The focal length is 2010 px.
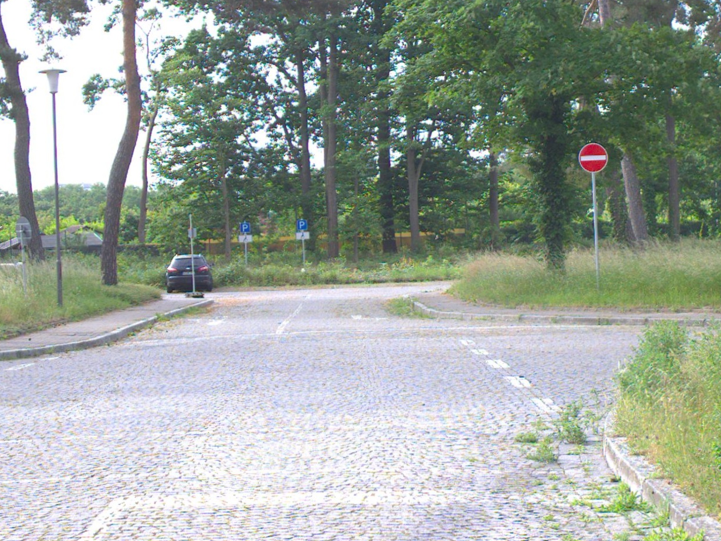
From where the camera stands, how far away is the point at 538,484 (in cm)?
1291

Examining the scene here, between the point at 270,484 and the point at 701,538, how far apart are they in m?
3.46

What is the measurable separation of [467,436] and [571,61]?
27.9 meters

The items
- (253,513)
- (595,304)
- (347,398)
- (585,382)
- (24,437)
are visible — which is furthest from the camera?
(595,304)

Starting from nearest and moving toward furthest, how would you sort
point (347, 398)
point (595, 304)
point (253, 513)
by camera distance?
1. point (253, 513)
2. point (347, 398)
3. point (595, 304)

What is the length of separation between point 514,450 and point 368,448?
3.52ft

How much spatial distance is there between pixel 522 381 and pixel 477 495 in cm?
923

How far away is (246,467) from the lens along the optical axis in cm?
1376

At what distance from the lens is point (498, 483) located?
1277cm

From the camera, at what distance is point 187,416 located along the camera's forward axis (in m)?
18.0

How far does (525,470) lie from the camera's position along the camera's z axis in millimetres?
13515

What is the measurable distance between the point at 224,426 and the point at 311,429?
783 mm

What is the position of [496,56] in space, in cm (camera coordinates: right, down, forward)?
(310, -484, 4585)

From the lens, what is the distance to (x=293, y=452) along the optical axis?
14.7 m

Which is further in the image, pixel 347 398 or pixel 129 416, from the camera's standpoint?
pixel 347 398

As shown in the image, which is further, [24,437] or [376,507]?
[24,437]

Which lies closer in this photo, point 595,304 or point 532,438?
point 532,438

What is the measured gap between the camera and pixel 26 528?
433 inches

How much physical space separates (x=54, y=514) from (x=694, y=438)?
3768mm

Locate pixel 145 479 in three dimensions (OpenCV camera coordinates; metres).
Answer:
(-1.40, 1.35, 13.10)

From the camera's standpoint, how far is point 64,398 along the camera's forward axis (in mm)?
21083

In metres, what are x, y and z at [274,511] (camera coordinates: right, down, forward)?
(-0.49, 1.36, 11.48)

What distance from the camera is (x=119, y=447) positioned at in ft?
50.7
